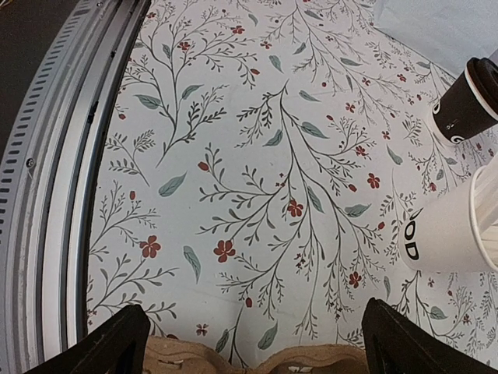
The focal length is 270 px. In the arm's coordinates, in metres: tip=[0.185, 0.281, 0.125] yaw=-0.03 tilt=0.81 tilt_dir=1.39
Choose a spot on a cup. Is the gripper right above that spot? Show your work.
Cup: pixel (440, 238)
Spot straight below the gripper: (231, 300)
Error right in the image ≈ 0.163 m
Error up in the image ≈ 0.034 m
Image right, in the arm's axes = (cos(yaw), sin(yaw)) = (cos(-0.03), sin(-0.03)) = (1.000, -0.030)
Image up, in the arm's axes = (-sin(yaw), cos(yaw)) = (0.030, 1.000)
Move = error right * image right + error up * image up = 0.163 * (1.000, -0.030) + 0.034 * (0.030, 1.000) = (0.164, 0.029) m
Goal = tip + move = (0.185, 0.281) + (0.164, 0.029) = (0.349, 0.310) m
Distance to move = sqrt(0.164^2 + 0.029^2) = 0.167 m
Lined up (within 0.02 m)? 0.167 >= 0.02, so no
